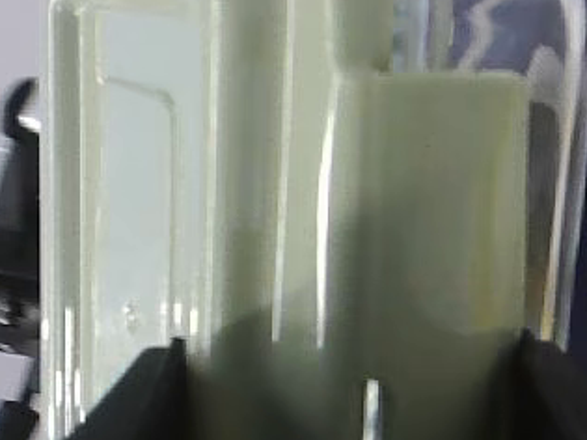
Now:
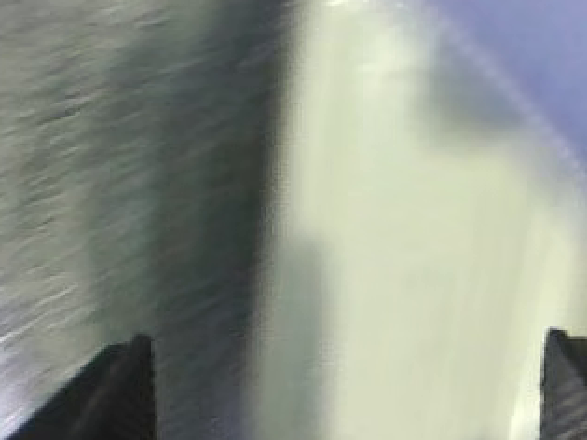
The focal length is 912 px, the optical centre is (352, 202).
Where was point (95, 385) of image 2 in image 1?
on the gripper
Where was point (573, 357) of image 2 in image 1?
on the gripper
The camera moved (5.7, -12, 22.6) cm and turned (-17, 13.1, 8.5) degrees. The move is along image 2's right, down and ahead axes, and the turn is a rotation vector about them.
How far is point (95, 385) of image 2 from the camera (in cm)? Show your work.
In image 1: it moves with the camera, so can't triangulate
Estimated depth ≈ 10.1 cm
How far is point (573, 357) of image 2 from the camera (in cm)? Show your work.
In image 1: it moves with the camera, so can't triangulate
Estimated depth ≈ 10.8 cm
